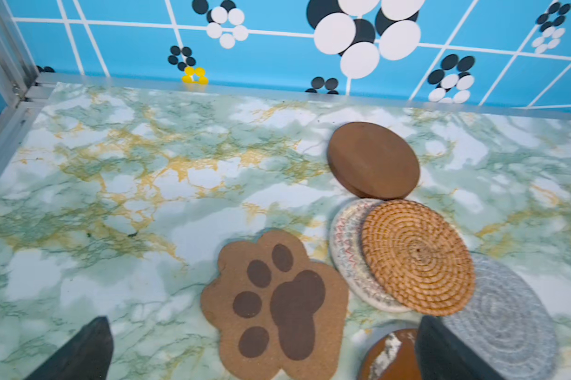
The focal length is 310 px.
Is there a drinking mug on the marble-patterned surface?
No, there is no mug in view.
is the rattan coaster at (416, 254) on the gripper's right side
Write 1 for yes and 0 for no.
1
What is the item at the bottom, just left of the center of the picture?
It is a brown mat or coaster with a darker paw print on it.
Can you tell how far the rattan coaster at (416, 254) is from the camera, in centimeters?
29.9 cm.
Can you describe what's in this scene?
Several flat coasters and mats lie on a green and white marble-patterned surface, most of them overlapping toward the right. One is brown and decorated with a paw print, while others include a woven one, a plain brown disc and a grey round one. Behind them is a blue surface with white lines and black and white flower shapes.
